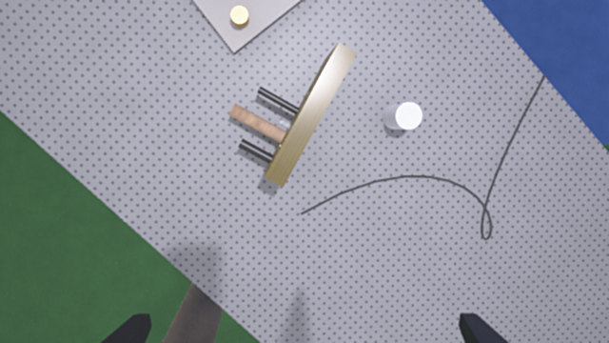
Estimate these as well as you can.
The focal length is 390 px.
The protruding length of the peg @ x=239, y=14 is 2.4 centimeters.
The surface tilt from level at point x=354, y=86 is 0°.
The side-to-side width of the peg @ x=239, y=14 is 1.9 centimeters.
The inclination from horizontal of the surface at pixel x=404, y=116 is 0°.
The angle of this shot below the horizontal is 82°.
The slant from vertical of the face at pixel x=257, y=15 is 90°.
